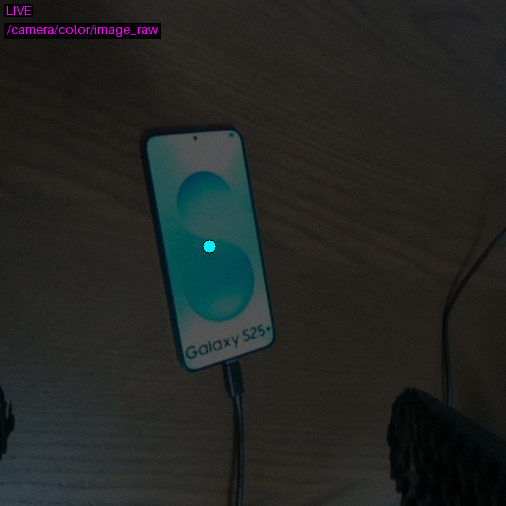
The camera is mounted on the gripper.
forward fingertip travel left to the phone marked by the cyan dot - 20.8 centimeters
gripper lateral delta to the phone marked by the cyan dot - 0.7 centimeters to the right
